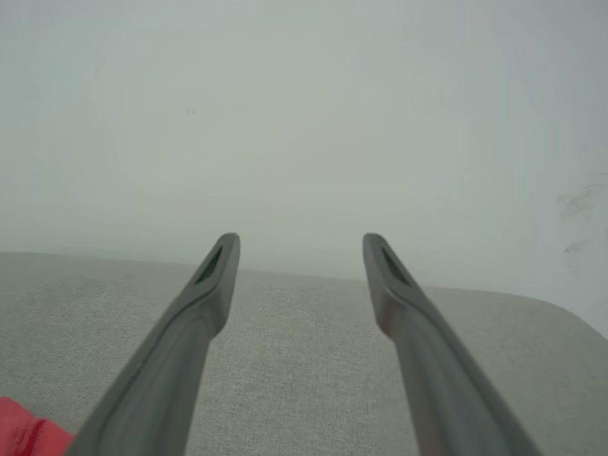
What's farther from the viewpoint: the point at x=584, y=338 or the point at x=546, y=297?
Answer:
The point at x=546, y=297.
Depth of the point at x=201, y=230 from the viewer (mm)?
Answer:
Approximately 677 millimetres.
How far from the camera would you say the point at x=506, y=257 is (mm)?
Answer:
Approximately 616 millimetres.
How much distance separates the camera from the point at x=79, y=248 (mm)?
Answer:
Approximately 742 millimetres.
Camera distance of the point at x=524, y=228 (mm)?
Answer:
Approximately 593 millimetres.
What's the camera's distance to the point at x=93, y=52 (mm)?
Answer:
Approximately 577 millimetres.
